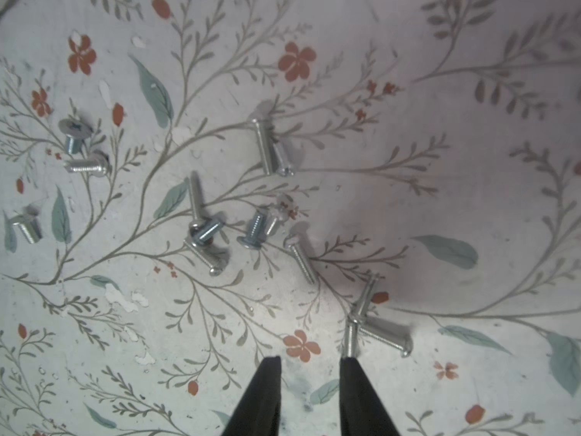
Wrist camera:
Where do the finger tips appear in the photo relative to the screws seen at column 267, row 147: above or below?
Below

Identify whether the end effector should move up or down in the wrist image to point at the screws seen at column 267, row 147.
Up

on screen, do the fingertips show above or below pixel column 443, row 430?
Above

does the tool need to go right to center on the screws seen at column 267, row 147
No

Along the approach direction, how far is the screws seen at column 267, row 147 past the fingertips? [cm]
About 4.9cm

